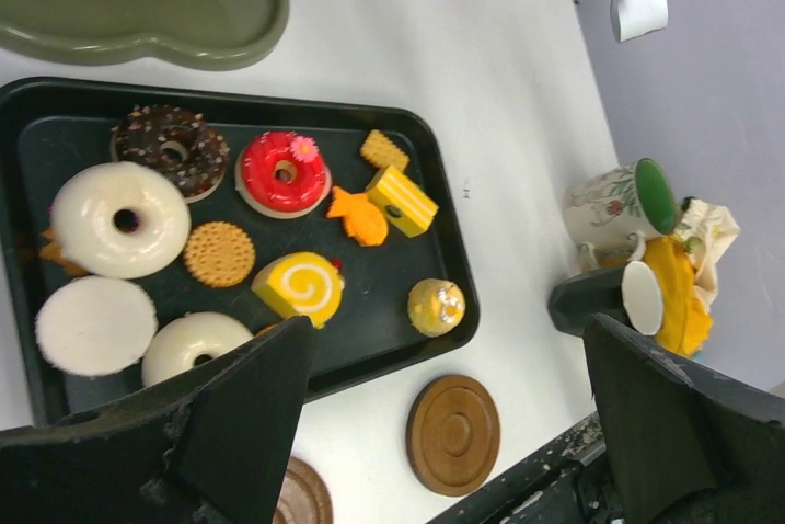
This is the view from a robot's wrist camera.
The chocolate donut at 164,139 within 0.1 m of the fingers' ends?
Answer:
no
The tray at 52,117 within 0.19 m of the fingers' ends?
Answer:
no
